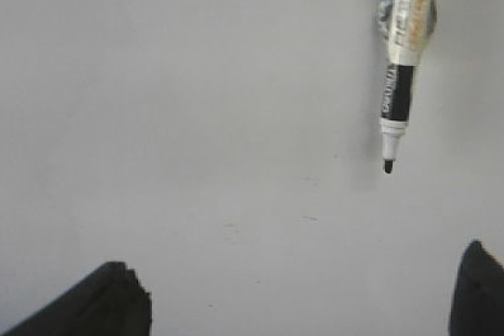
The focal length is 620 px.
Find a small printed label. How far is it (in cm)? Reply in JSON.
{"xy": [408, 36], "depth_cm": 30.1}
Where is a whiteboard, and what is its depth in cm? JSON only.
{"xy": [138, 74], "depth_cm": 33.4}
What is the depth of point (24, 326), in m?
0.090
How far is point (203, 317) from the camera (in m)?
0.387
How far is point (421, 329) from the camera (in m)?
0.387
